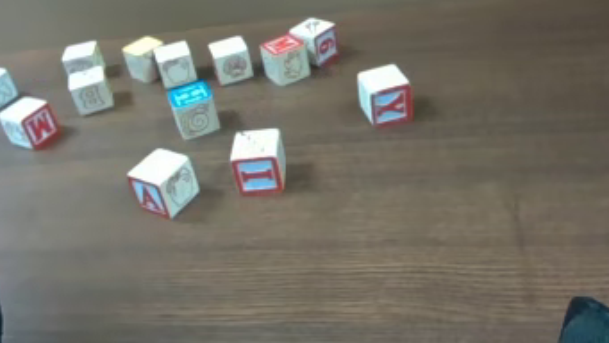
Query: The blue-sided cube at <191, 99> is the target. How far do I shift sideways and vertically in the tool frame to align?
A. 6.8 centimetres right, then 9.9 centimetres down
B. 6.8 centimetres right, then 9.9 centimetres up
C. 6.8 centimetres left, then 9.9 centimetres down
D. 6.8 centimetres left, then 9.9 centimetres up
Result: C. 6.8 centimetres left, then 9.9 centimetres down
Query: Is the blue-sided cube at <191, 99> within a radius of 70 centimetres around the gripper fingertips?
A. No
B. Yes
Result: B. Yes
